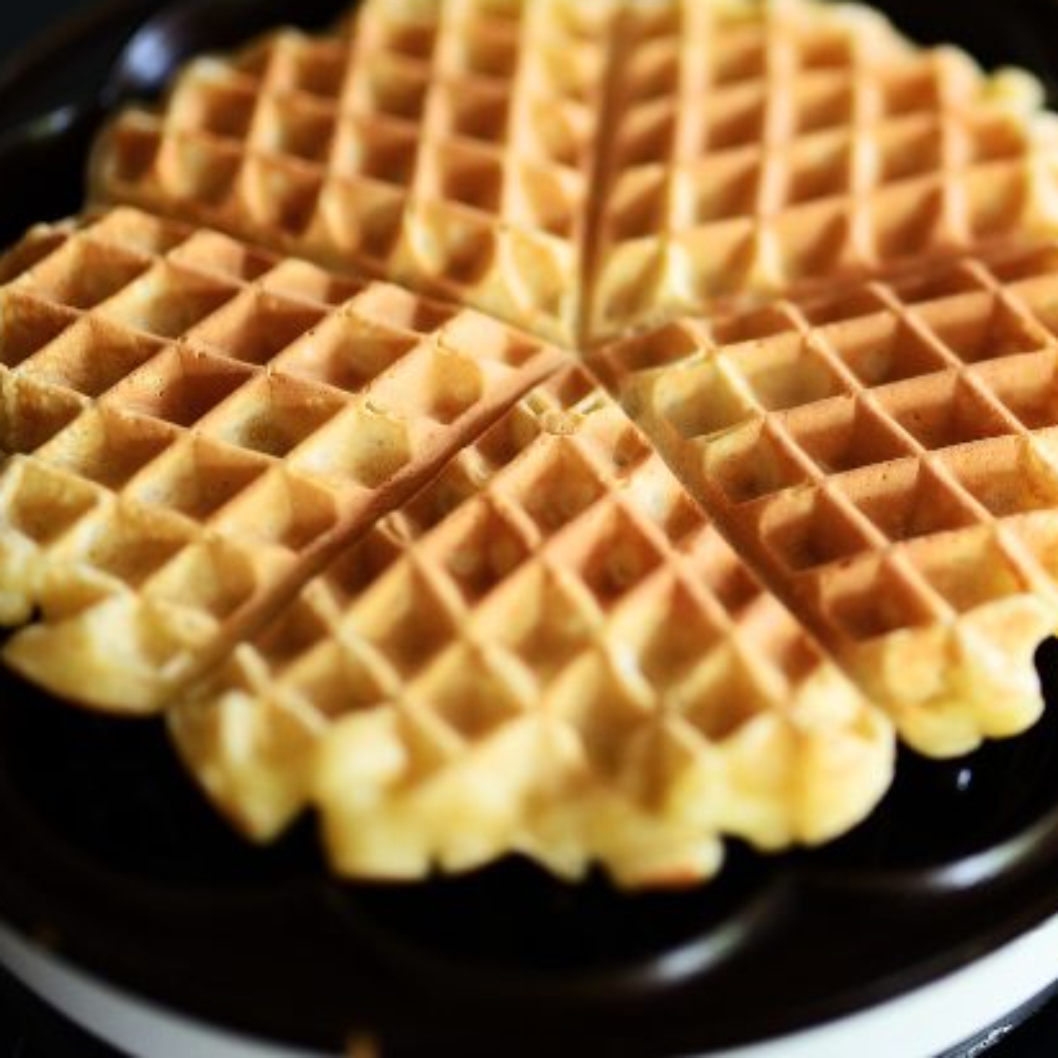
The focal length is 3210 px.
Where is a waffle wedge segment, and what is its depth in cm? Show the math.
Location: (541, 678)
Edge pixels: (171, 714), (845, 678)
Size in the image = √((845 − 171)² + (714 − 678)²) = 675 px
Physical size ≈ 8.8 cm
Depth = focal length × physical size ÷ size in the image = 3210 × 8.8 ÷ 675 = 41.8 cm
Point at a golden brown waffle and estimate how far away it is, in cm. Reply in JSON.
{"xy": [536, 490], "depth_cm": 44.9}
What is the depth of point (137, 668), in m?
0.42
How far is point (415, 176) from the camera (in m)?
0.49
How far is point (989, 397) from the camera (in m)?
0.46
